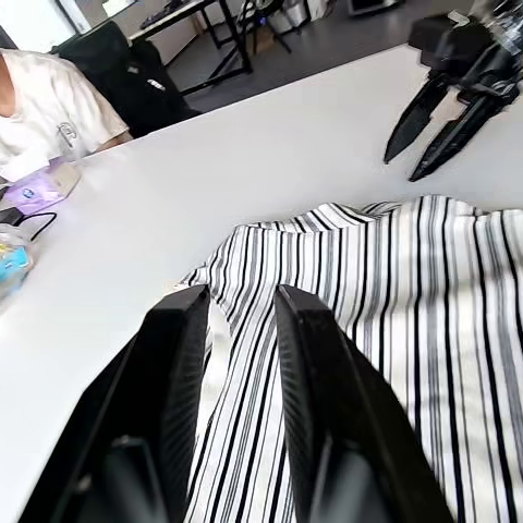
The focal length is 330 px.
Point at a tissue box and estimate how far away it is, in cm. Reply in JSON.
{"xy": [47, 185], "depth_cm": 68.8}
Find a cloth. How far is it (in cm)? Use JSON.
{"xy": [469, 304], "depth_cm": 21.6}
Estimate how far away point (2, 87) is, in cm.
82.6
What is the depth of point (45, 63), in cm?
84.9
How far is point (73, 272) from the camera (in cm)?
46.2
